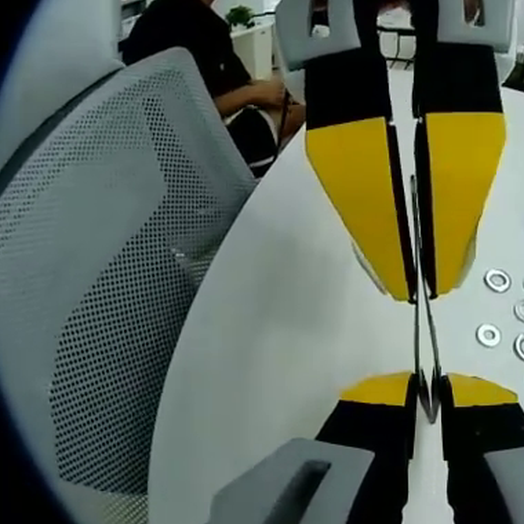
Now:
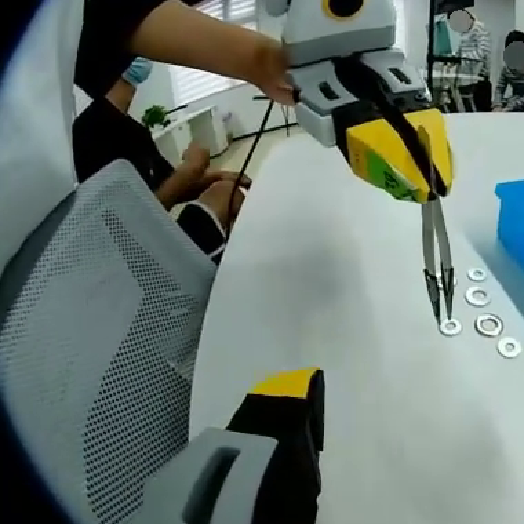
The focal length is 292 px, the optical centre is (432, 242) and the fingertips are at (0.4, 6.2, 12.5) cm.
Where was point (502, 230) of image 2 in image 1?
out of view
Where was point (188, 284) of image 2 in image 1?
[218, 189]
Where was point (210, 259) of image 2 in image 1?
[250, 170]
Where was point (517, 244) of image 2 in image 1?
out of view
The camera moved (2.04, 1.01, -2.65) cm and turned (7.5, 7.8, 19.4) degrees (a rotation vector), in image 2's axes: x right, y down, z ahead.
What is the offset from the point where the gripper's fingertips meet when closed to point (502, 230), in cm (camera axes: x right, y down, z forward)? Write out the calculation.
Same point in image 1: out of view, so can't triangulate
Depth ≈ 25.7 cm
Right of the camera = (x - centre x) * depth / focal length = (502 - 432) * 25.7 / 292 = 6.2 cm
Down from the camera = (y - centre y) * depth / focal length = (230 - 242) * 25.7 / 292 = -1.1 cm
Offset = (right, down, depth) - fingertips = (6.2, -1.1, 25.7) - (0.4, 6.2, 12.5) = (5.8, -7.3, 13.2) cm
Would closing now pinch that exact spot? no
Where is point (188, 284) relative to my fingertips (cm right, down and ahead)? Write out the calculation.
Same point in image 1: (218, 189)
Lens distortion: too large to triangulate
Depth ≈ 20.1 cm
Right of the camera ≈ -23.0 cm
Down from the camera ≈ 4.0 cm
Offset = (right, down, depth) - fingertips = (-23.0, 4.0, 20.1) - (0.4, 6.2, 12.5) = (-23.4, -2.2, 7.6) cm
Would closing now pinch that exact spot? no
